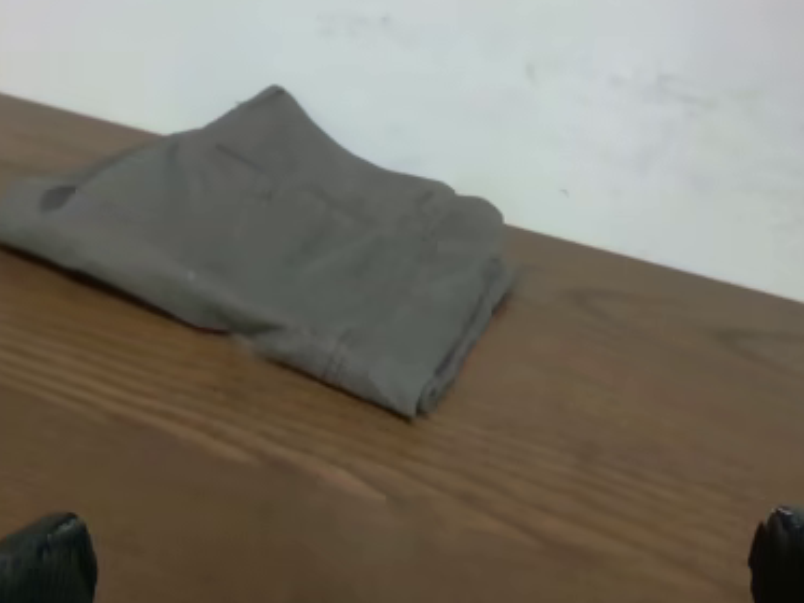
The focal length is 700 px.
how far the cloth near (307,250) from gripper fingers Straight-line range from the fingertips to the cloth near (307,250): 364 millimetres.
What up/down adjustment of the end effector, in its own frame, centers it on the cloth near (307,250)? The up/down offset of the cloth near (307,250) from the tool axis, in the end effector's frame, is 94 millimetres down.
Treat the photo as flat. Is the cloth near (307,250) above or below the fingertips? The cloth near (307,250) appears above the fingertips in the photo.
